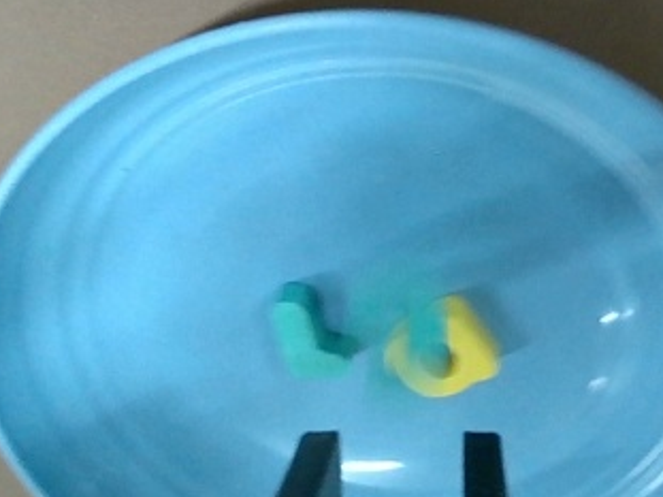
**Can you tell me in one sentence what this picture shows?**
A blue dish on a brownish surface holds a small teal piece and a small yellow piece, with two dark gripper fingertips at the bottom edge.

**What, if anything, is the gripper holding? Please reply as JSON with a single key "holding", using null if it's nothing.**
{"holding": null}

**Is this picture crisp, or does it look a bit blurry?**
It looks a bit soft and blurry.

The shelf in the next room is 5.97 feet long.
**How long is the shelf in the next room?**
The shelf in the next room is 5.97 feet long.

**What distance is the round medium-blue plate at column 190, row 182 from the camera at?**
approximately 200 mm

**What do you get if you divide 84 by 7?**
It's 12.

